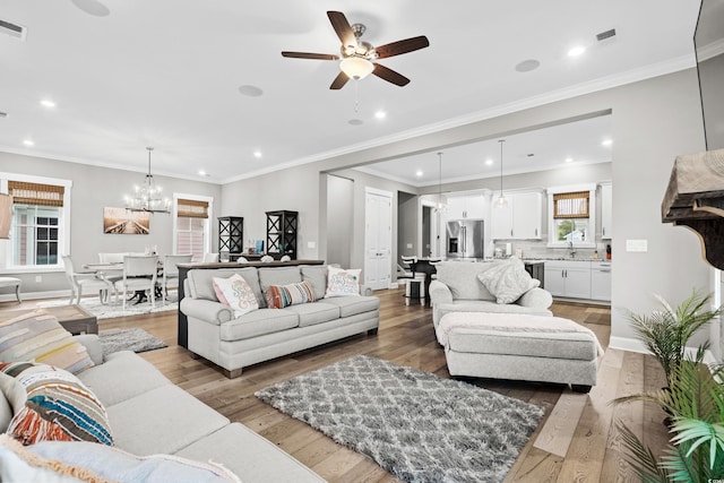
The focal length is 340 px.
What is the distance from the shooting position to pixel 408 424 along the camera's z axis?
2078mm

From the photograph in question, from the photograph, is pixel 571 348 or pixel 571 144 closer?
pixel 571 348

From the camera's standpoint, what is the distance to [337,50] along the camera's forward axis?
125 inches

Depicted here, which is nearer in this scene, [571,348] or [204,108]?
[571,348]

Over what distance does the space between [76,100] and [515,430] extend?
5799 mm

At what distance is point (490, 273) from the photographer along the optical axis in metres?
3.97

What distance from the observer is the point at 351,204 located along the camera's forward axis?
7758 mm

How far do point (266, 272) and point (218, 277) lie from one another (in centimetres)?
57

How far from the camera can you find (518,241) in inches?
301

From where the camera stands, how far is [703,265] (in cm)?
316

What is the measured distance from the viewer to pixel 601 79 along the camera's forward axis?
3.58m

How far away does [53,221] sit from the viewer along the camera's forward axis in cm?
673

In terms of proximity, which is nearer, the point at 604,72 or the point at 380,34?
the point at 380,34

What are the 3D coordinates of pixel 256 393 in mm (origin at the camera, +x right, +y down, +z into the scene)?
(-801, 1148, 2537)

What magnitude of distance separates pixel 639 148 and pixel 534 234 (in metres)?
4.02

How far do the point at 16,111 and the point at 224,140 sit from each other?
2.65m

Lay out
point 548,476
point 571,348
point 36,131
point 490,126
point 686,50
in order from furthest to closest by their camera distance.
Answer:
point 36,131, point 490,126, point 686,50, point 571,348, point 548,476

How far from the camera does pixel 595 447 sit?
1.88 metres

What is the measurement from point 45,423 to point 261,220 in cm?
773

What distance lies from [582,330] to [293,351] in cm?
247

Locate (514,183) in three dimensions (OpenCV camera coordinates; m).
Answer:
(3.47, -1.32, 7.65)

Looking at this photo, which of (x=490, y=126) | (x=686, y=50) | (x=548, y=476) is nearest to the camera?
(x=548, y=476)

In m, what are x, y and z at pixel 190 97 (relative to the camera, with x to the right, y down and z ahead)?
(-2.12, -1.77, 4.14)
